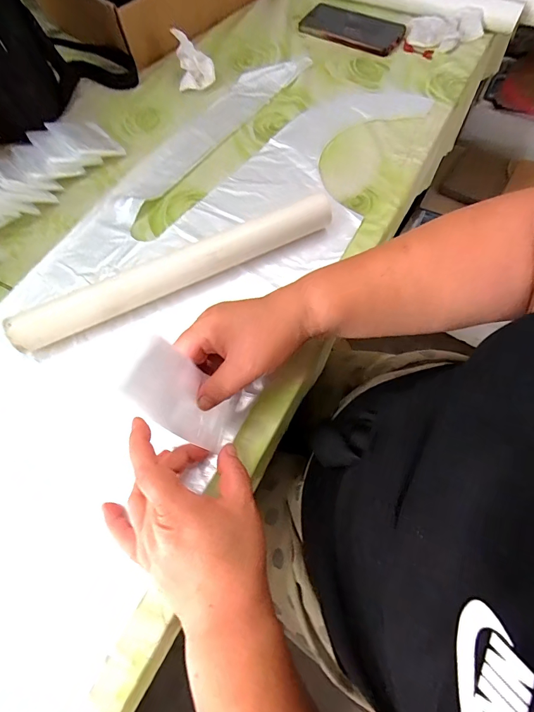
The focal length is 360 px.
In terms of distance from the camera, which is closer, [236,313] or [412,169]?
[236,313]

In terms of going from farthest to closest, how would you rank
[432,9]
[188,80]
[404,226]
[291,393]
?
[404,226], [432,9], [188,80], [291,393]

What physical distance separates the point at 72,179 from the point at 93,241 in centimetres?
11.0

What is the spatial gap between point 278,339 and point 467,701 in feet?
0.724

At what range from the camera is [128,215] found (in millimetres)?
445

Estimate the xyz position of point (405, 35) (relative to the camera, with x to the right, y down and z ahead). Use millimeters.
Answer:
(218, -504, 573)

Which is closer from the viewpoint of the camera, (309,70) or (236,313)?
(236,313)

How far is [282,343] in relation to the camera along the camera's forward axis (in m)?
0.293

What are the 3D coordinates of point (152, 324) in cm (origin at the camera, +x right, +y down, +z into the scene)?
(-12.5, -3.5, 39.8)

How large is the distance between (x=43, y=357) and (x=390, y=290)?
346 mm

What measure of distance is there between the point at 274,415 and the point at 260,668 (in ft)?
0.606

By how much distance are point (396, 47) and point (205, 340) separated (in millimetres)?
595

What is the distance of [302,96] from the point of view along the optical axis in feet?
1.721

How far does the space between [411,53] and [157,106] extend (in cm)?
40.4

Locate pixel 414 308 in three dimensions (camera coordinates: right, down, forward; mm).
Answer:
(121, -39, 300)

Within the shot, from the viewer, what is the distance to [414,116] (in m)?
0.528

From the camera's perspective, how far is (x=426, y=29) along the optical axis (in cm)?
57.6

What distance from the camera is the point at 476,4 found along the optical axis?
0.567 metres

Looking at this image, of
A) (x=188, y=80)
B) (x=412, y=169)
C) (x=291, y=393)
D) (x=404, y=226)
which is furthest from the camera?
(x=404, y=226)

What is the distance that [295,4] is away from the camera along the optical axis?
0.595 m

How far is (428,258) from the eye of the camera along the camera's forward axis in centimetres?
29.3

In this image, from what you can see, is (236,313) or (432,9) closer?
(236,313)

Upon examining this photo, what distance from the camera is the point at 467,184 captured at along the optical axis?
0.864m
